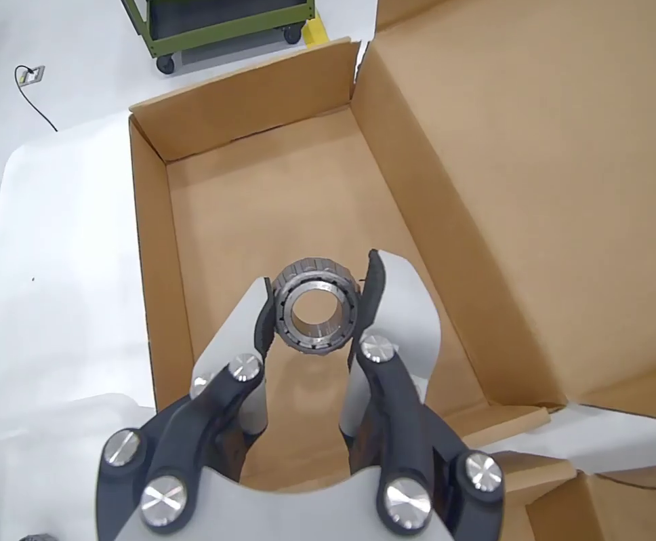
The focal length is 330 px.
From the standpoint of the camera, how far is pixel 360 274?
0.26m

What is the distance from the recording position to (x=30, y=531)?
206 mm

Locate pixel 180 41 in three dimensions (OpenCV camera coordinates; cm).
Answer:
(-53.9, -84.2, 112.7)

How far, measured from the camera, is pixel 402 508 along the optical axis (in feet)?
0.18

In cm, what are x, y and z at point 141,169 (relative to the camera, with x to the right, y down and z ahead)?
(-15.6, -8.5, 25.7)

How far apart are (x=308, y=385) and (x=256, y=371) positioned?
160 mm

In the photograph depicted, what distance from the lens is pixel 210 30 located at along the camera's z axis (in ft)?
3.71

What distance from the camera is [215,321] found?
0.26 m

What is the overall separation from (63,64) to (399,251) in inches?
71.60

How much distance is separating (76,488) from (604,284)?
0.38 metres

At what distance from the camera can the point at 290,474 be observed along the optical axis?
0.654 feet

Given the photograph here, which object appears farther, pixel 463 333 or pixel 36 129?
pixel 36 129

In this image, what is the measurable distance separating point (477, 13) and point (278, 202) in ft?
0.69

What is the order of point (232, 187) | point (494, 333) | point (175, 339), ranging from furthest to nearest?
point (232, 187) → point (175, 339) → point (494, 333)

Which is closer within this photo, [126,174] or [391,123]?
[391,123]

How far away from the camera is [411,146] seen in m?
0.24

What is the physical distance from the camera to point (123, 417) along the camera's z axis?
236 mm
